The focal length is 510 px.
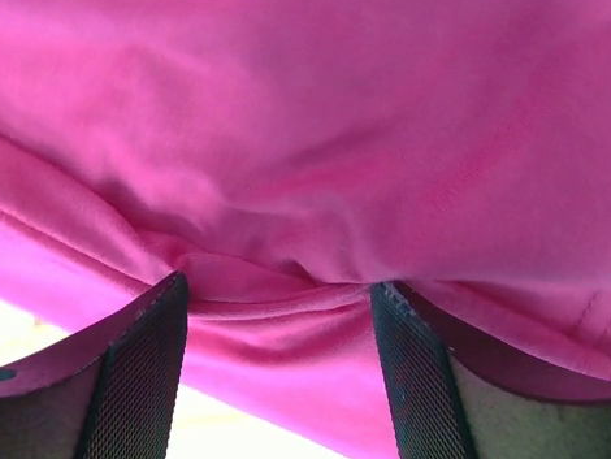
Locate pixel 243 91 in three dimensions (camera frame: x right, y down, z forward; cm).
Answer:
(-1.5, -3.4, 12.2)

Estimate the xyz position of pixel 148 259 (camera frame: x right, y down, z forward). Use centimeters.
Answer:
(-4.8, 0.9, 15.3)

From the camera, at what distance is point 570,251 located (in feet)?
0.391

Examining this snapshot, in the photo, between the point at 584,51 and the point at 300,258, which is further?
the point at 300,258

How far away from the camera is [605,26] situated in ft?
0.320

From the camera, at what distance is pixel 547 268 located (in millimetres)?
122

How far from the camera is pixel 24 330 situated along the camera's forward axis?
0.225m

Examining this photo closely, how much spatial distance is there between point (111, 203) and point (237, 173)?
48 millimetres

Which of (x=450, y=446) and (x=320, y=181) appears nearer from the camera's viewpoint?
(x=450, y=446)

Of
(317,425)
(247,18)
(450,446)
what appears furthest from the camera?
(317,425)

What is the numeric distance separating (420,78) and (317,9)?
0.089 ft

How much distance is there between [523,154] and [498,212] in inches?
0.58

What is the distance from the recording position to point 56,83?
138 millimetres

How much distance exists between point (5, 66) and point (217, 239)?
0.258 ft

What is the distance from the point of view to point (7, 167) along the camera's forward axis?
155 mm

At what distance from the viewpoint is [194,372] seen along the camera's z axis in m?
0.181

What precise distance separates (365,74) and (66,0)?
7.7 cm

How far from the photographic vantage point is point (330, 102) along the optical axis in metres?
0.118

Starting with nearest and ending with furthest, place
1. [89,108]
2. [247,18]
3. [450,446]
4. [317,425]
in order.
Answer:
[450,446] → [247,18] → [89,108] → [317,425]

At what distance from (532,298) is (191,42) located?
107mm

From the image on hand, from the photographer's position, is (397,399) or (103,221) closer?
(397,399)

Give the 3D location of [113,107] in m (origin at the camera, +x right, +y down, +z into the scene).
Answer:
(-0.053, -0.034, 0.135)

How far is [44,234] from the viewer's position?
16.2cm
